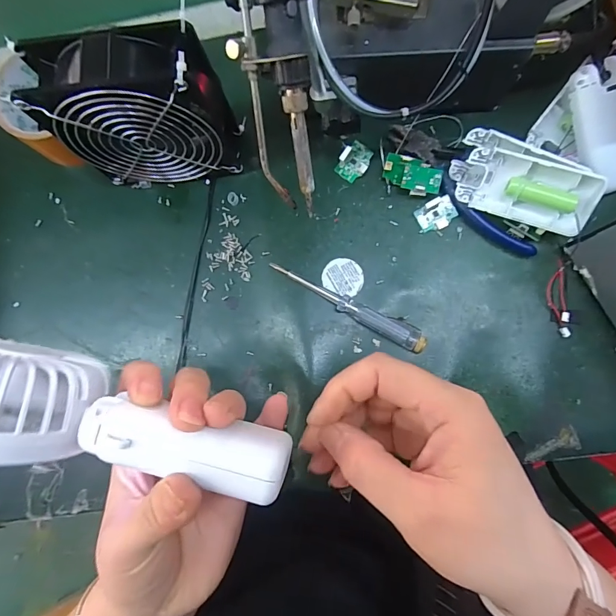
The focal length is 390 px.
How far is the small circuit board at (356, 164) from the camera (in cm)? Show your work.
Edges: (364, 144), (343, 179)
Physical size across the view ≈ 3.4 cm
Apparent size = √((364 − 343)² + (179 − 144)²) = 41 px
Depth = focal length × physical size ÷ apparent size = 390 × 3.4 ÷ 41 = 32.3 cm
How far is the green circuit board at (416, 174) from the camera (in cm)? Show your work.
Edges: (383, 167), (440, 186)
Physical size across the view ≈ 4.9 cm
Apparent size = √((440 − 383)² + (186 − 167)²) = 60 px
Depth = focal length × physical size ÷ apparent size = 390 × 4.9 ÷ 60 = 31.9 cm
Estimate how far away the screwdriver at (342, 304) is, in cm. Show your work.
Edges: (272, 263), (425, 346)
Physical size across the view ≈ 14.2 cm
Apparent size = √((425 − 272)² + (346 − 263)²) = 174 px
Depth = focal length × physical size ÷ apparent size = 390 × 14.2 ÷ 174 = 31.8 cm
